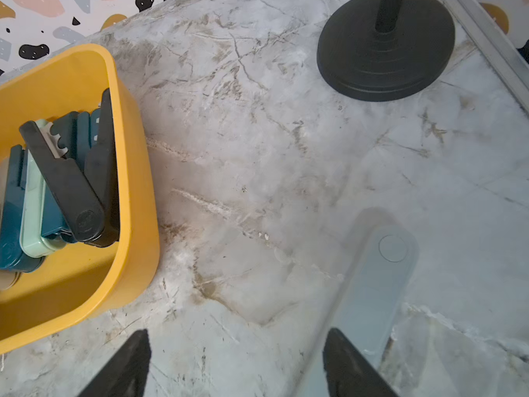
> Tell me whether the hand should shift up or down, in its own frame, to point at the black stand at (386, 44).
Up.
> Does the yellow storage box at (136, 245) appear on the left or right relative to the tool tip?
Left.
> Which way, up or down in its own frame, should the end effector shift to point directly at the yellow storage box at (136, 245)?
Down.
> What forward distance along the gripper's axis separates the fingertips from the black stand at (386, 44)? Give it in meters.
0.199 m.
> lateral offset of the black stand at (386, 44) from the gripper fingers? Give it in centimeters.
Right 12.9 cm.
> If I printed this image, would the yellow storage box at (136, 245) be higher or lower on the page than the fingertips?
Higher.
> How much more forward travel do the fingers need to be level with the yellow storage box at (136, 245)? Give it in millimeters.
85 mm.
